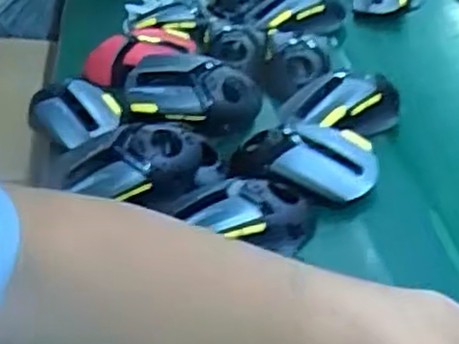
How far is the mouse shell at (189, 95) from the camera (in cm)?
66.2
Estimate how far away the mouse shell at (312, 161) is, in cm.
59.0
